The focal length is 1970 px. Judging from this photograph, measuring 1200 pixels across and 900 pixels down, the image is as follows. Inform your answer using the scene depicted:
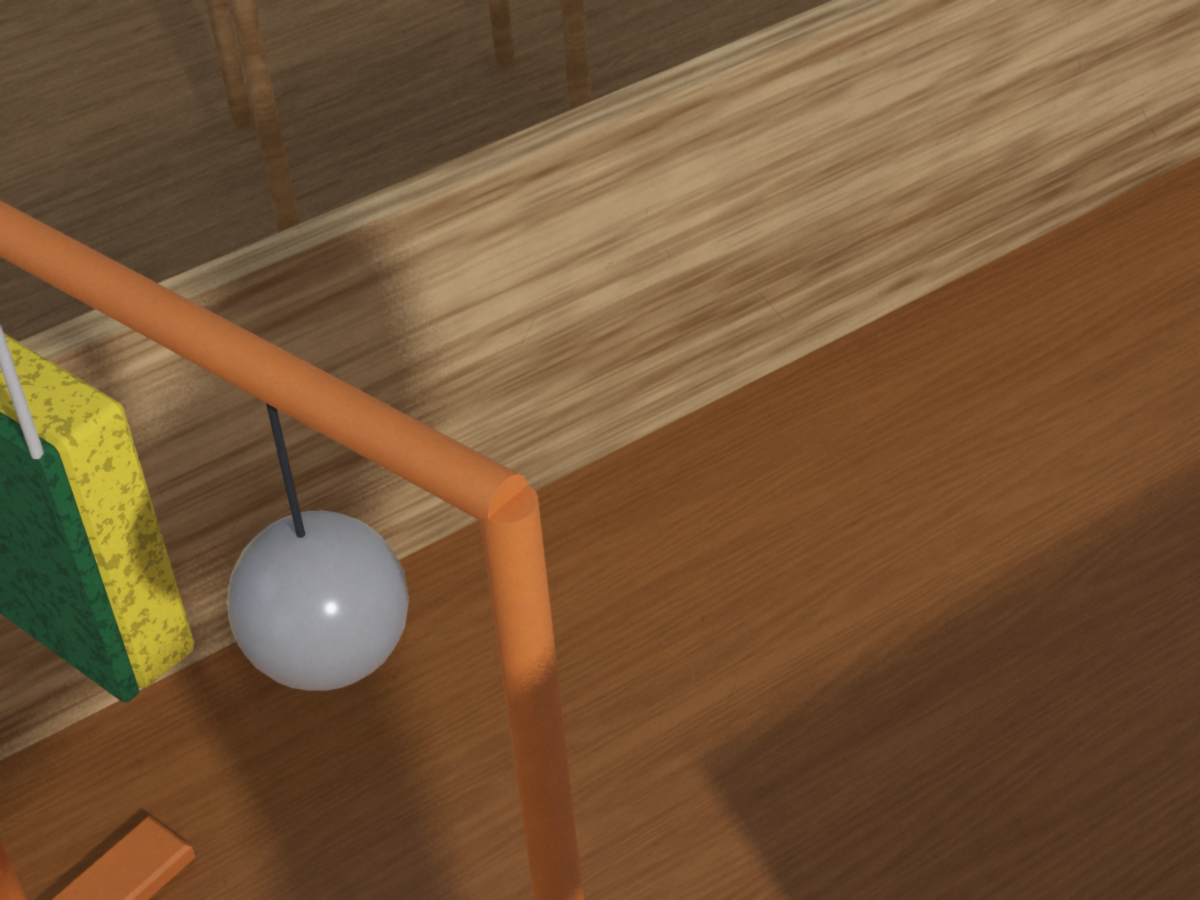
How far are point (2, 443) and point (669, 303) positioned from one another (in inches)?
21.91

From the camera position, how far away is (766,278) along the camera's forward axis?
3.578 feet

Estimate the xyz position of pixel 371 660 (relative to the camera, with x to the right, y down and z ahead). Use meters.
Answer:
(-0.053, 0.049, 0.460)

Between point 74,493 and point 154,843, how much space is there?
1.301ft

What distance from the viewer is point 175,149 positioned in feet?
8.807

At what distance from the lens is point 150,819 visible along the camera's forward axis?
0.911 meters

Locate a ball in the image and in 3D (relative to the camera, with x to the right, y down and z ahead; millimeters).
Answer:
(317, 601), at (-64, 35, 448)

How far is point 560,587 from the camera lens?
102.2 centimetres

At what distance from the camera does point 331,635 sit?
1.476ft

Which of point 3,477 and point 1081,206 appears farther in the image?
point 1081,206

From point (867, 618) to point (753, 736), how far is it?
0.096 meters

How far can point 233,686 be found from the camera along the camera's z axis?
98.5 centimetres

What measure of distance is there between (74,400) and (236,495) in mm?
408

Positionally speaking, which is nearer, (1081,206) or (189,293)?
(189,293)

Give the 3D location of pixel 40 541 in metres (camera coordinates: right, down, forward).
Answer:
(-0.161, 0.026, 0.567)

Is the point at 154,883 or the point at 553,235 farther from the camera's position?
the point at 553,235

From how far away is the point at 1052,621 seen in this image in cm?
98.4

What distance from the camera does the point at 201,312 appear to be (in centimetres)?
42.9
